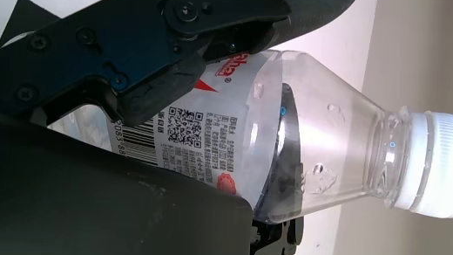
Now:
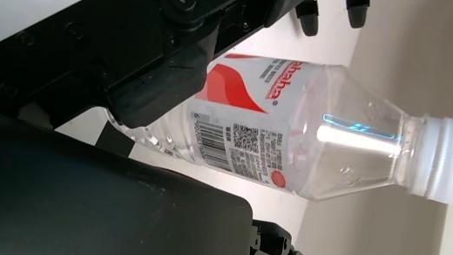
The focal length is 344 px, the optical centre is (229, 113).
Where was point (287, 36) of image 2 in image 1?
out of view
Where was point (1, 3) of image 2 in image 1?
out of view
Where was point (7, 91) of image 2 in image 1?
on the gripper
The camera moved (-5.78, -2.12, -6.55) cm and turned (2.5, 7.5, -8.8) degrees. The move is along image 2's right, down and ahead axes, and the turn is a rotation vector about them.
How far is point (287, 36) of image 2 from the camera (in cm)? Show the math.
Match in image 1: out of view, so can't triangulate
Depth: about 43.5 cm
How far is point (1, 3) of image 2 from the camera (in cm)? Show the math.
Match in image 1: out of view, so can't triangulate
Depth: about 14.5 cm
